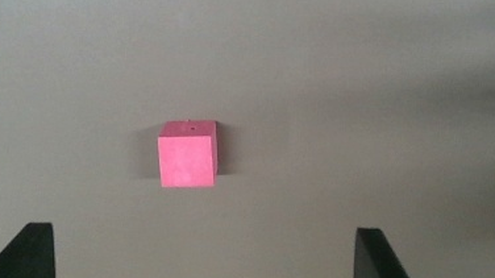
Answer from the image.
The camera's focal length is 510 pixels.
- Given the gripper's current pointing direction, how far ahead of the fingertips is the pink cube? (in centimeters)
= 39.7
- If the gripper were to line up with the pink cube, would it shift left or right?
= left
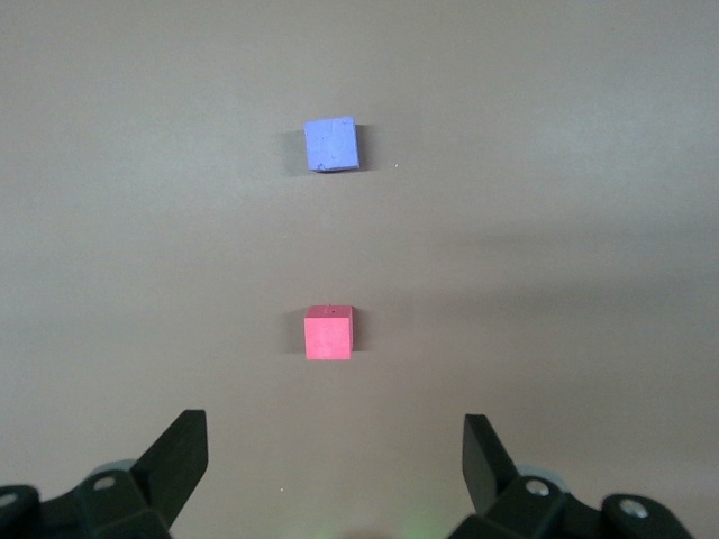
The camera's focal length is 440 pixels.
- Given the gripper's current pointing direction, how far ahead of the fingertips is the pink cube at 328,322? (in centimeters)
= 41.2
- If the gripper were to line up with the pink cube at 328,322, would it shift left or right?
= left
